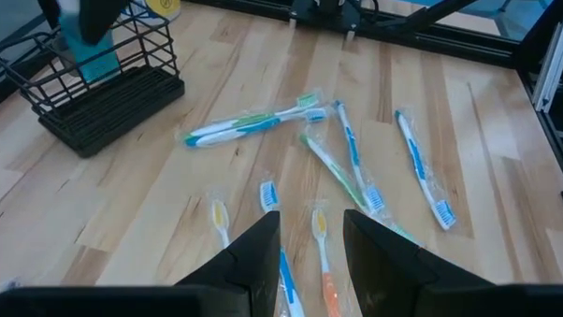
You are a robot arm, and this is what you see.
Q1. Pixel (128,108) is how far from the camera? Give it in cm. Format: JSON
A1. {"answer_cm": 36.9}

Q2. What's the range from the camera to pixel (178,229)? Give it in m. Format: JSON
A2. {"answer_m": 0.298}

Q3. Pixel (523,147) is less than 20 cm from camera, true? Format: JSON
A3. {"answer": false}

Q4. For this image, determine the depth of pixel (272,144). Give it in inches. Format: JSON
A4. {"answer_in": 14.8}

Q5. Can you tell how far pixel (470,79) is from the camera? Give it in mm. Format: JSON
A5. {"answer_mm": 506}

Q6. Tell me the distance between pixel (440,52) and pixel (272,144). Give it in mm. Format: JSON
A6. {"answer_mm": 384}

